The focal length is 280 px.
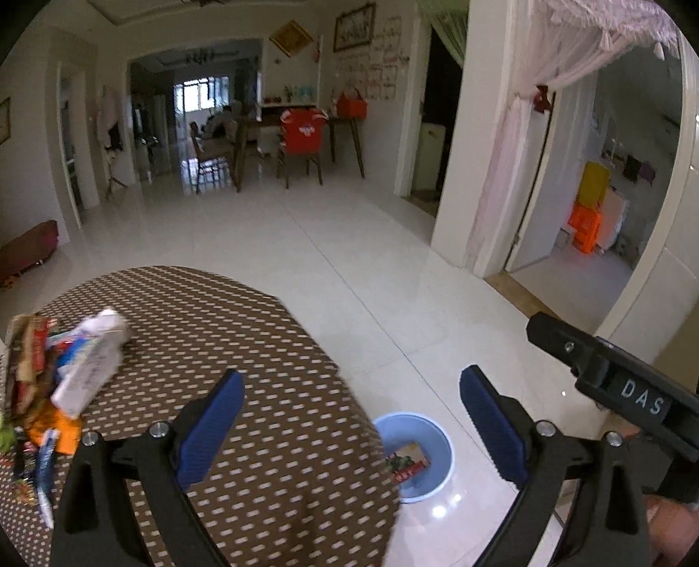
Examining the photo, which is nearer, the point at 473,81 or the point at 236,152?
the point at 473,81

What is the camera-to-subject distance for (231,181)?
8.986 feet

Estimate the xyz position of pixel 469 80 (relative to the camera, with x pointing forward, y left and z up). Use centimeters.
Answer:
(114.4, -65.9, 114.0)

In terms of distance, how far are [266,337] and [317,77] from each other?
14.318 ft

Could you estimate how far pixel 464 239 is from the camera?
1.591m

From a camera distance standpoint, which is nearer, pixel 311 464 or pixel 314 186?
pixel 311 464

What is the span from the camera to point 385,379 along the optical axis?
39.40 inches

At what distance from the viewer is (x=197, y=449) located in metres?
0.061

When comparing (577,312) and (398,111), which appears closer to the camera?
(577,312)

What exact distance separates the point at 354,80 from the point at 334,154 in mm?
1051

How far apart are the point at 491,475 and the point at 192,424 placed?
3.271ft

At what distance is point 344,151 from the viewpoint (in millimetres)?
3184

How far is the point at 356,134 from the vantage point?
2758mm

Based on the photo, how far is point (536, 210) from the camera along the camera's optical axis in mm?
1435

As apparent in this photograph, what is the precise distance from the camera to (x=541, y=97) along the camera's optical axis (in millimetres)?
875

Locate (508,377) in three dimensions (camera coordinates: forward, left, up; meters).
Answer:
(1.012, -0.685, -0.397)

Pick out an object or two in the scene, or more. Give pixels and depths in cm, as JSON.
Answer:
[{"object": "red-and-green packet", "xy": [407, 462], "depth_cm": 65.5}, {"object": "brown dotted tablecloth", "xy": [240, 361], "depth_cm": 22.5}]

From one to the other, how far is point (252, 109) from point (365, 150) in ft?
7.099
